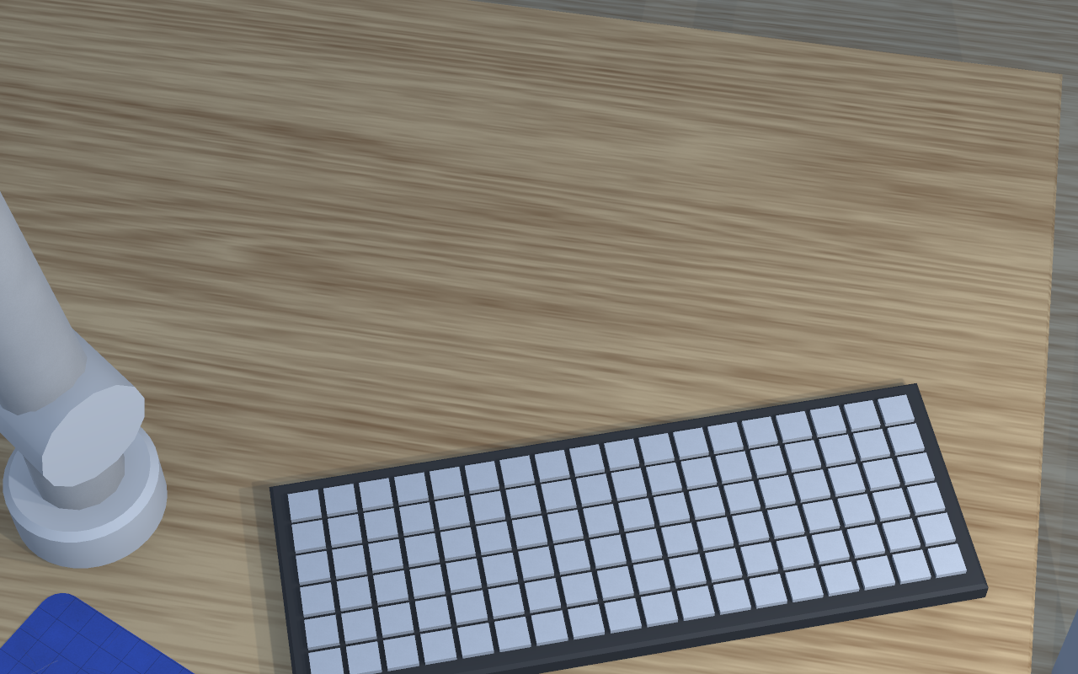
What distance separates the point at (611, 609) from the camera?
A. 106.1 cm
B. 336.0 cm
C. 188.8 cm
A.
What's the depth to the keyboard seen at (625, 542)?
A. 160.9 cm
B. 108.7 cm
B.
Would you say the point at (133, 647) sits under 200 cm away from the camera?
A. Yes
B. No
A.
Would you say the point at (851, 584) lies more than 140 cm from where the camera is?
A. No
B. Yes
A.
